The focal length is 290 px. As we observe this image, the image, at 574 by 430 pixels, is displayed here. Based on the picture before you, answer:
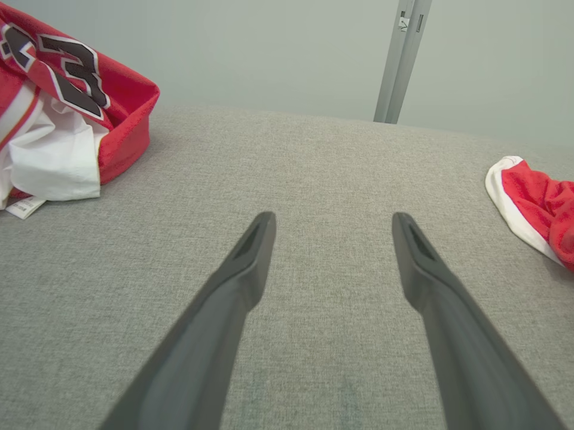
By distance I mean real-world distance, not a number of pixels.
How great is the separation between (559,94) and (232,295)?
0.914 meters

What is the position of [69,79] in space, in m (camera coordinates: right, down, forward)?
(-0.170, -0.106, 0.238)

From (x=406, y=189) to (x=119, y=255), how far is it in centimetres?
23.5

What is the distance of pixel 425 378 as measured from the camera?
0.150 metres

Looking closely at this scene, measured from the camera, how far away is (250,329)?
16.9 centimetres

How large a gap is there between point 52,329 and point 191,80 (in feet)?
2.057

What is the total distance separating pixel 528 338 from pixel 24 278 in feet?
1.016

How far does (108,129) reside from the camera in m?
0.254

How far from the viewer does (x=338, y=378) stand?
152 mm

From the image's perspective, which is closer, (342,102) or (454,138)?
(454,138)

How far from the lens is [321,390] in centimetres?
14.8

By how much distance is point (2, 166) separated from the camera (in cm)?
22.0

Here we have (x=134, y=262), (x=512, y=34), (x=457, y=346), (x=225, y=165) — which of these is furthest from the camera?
(x=512, y=34)

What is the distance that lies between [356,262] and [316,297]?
0.040 meters

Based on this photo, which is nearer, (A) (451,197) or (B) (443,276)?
(B) (443,276)

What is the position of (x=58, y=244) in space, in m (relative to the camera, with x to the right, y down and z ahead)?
(-0.151, 0.019, 0.207)

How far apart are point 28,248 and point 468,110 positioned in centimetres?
81.1

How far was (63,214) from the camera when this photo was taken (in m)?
0.227

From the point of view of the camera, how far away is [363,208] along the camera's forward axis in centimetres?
24.1

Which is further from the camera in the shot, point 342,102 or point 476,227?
point 342,102

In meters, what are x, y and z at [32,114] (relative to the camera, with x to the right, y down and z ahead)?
(-0.182, -0.072, 0.220)

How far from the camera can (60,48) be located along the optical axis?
0.741ft

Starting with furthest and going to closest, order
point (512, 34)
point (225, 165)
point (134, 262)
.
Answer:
point (512, 34) > point (225, 165) > point (134, 262)
